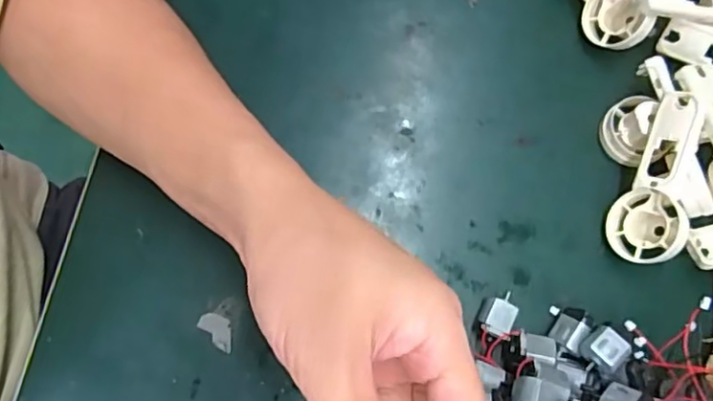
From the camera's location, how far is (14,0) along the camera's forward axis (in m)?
0.290

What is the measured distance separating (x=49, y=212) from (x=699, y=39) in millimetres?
479

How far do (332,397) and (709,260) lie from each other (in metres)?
0.242

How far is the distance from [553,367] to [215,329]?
176 millimetres

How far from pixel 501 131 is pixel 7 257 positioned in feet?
0.985

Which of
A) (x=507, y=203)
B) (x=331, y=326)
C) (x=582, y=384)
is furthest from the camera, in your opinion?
(x=507, y=203)

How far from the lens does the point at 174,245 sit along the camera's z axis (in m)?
0.326

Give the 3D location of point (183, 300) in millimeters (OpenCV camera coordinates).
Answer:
(-92, 54, 319)

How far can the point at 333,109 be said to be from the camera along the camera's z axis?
1.164 ft

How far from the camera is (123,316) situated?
315 mm

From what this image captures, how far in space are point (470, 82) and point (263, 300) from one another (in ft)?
0.682

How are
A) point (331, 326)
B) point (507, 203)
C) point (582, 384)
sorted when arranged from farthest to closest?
point (507, 203) > point (582, 384) > point (331, 326)

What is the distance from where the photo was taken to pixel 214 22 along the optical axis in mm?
366

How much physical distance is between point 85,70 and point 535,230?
0.821 feet

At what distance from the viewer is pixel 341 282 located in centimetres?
20.6

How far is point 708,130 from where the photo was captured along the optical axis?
1.108 ft

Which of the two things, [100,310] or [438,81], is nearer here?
[100,310]

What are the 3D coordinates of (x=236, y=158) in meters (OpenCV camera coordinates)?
(-0.047, -0.017, 0.238)

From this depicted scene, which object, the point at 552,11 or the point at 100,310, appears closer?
the point at 100,310

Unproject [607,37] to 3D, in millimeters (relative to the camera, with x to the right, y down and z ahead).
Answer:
(153, -99, 364)

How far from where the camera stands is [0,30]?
0.295 m

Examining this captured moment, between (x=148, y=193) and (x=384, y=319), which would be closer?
(x=384, y=319)

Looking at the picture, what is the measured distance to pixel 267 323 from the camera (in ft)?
0.699
